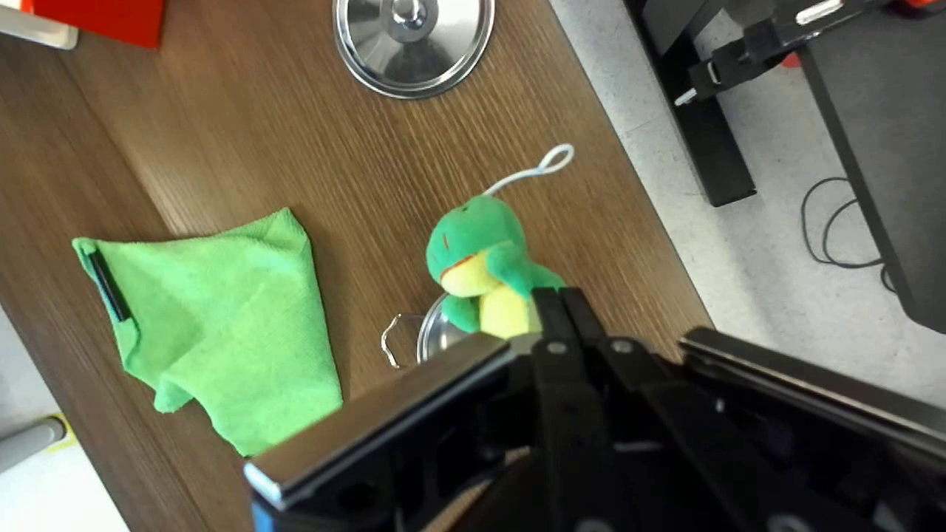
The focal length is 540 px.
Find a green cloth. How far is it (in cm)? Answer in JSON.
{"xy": [241, 344], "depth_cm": 33.4}
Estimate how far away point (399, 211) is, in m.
0.348
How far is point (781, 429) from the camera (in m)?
0.109
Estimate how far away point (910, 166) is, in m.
0.284
